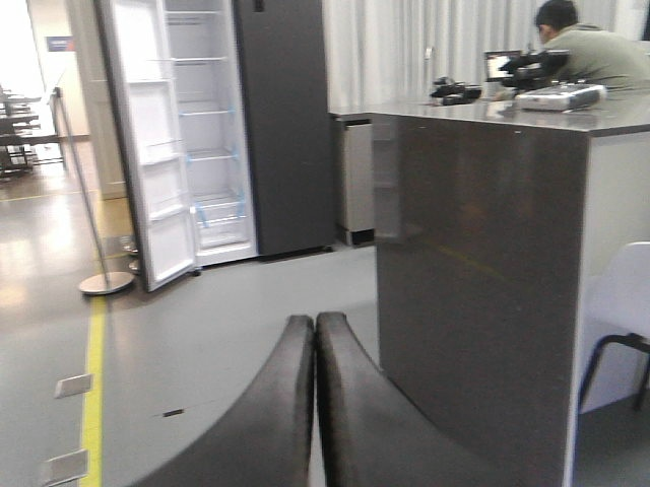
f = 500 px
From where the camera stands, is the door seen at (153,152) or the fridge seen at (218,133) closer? The door
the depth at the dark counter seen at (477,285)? 1.2 meters
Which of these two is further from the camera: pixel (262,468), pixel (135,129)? Pixel (135,129)
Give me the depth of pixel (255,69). 2.6 meters
